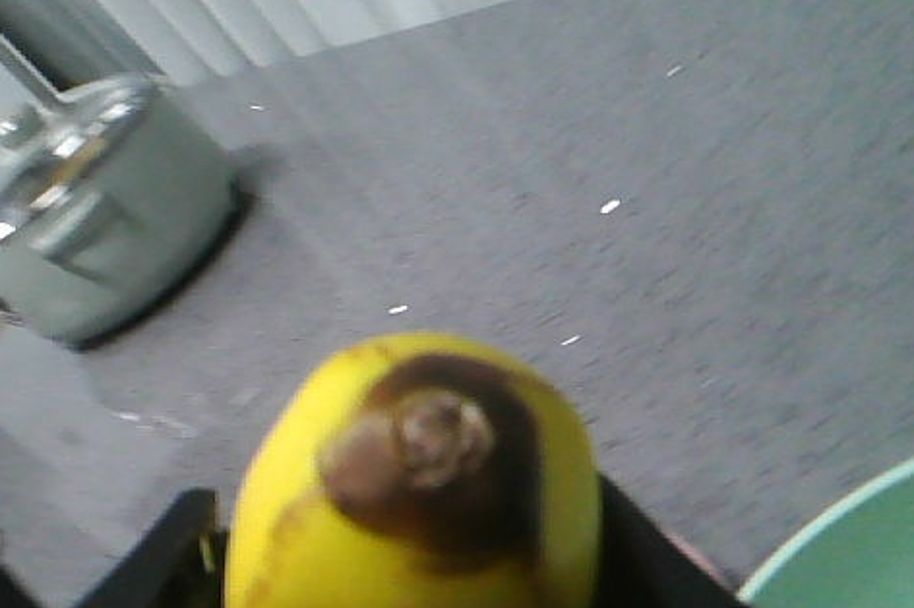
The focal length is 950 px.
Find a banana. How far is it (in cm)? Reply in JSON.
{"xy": [411, 566], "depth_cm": 7.7}
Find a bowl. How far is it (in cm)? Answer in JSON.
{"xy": [889, 585], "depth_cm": 24.1}
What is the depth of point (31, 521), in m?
0.739
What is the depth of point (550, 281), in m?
0.542
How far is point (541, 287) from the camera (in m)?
0.545
